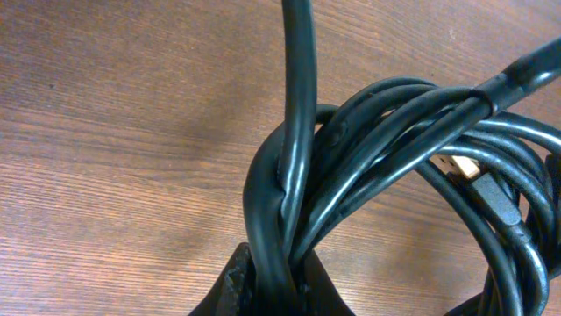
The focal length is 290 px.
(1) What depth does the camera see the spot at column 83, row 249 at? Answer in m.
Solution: 0.192 m
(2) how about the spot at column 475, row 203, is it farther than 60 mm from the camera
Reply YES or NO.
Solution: YES
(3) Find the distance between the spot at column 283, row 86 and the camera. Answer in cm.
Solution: 25.4 cm
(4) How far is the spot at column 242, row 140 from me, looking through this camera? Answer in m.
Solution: 0.237 m
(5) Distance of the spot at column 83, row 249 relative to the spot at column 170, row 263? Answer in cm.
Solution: 5.8 cm
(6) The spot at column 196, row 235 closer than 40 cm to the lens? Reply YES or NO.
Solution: YES
